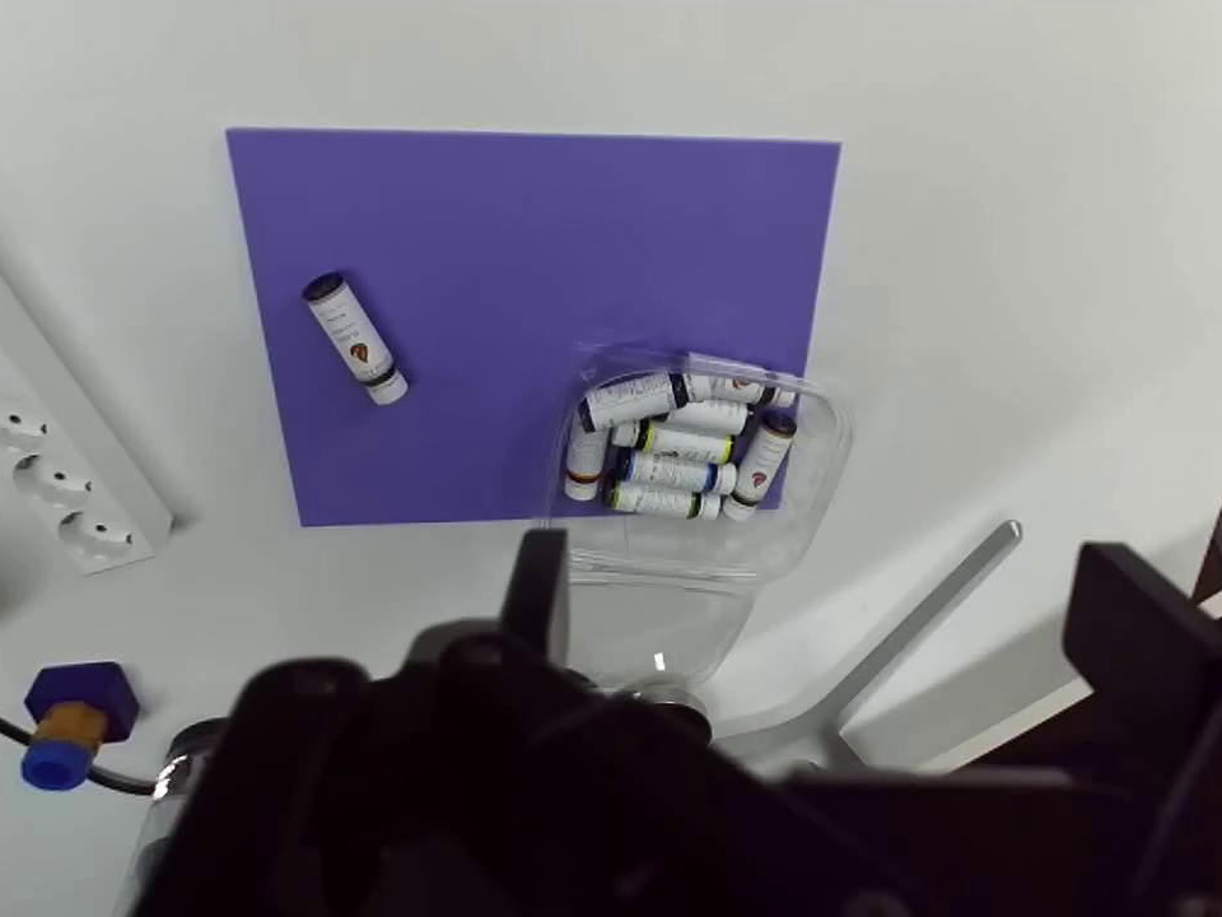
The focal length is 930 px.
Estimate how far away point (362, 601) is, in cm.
66.4
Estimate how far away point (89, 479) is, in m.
0.530
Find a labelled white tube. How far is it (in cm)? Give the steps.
Pixel: (355, 334)
Opposite edges: (318, 279), (393, 401)
Size in pixels = sqrt((393 - 318)**2 + (401 - 279)**2) = 143 px
True size ~ 8.3 cm
Distance from the camera = focal length * true size / size in pixels = 930 * 8.3 / 143 = 54.0 cm
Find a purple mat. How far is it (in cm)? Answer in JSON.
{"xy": [542, 242], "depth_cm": 52.8}
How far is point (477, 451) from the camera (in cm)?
60.4
